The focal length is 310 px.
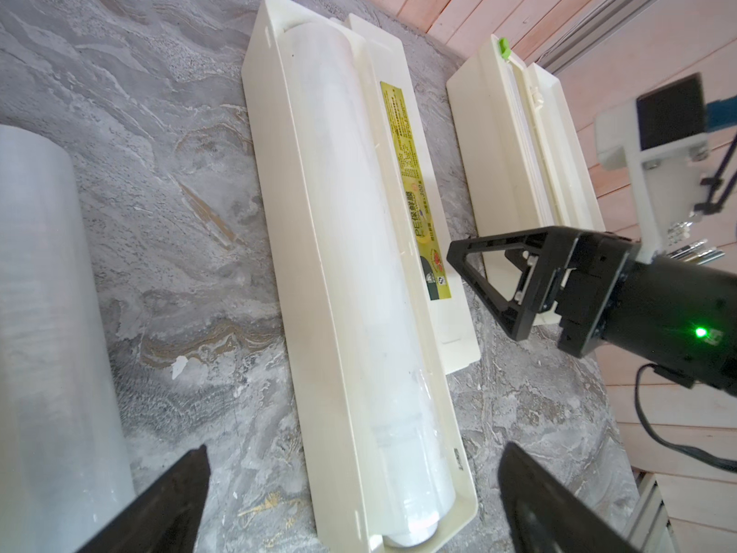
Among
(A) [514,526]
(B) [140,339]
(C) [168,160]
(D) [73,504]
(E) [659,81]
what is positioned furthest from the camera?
(E) [659,81]

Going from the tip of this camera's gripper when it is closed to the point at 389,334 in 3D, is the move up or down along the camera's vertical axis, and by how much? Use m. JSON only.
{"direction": "up", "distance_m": 0.021}

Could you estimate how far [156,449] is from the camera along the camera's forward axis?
159 mm

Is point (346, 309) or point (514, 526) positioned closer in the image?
point (514, 526)

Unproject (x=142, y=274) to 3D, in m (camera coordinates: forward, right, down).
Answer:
(0.175, -0.133, -0.001)

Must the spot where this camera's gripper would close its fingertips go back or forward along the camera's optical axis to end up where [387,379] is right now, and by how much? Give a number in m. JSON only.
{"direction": "forward", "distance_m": 0.079}

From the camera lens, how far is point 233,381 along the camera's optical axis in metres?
0.190

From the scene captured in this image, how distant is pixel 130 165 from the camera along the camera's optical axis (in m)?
0.185

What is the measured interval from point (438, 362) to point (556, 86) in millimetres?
453

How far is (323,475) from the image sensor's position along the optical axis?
18.2 cm

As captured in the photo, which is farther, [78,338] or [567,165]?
[567,165]

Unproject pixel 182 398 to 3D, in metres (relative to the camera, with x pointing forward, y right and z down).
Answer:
(0.172, -0.108, 0.066)

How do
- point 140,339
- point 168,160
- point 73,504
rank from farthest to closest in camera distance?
point 168,160
point 140,339
point 73,504

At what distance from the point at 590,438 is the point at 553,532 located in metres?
0.494

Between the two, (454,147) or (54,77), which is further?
(454,147)

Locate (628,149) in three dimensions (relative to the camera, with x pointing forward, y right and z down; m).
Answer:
(0.206, 0.162, -0.075)

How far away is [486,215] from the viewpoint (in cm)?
39.1

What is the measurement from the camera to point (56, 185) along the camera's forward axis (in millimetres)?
132

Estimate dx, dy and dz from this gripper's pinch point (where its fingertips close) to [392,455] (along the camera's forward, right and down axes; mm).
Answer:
(74, 18, 39)

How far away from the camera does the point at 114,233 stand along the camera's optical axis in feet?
0.563

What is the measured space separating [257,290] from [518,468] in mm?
180

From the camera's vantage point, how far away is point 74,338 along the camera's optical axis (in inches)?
4.84

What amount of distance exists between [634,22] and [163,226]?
0.756m

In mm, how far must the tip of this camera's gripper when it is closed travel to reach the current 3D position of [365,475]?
85

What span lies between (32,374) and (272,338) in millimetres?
119

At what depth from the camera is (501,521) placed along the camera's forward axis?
0.303 m

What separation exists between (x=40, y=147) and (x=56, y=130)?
55mm
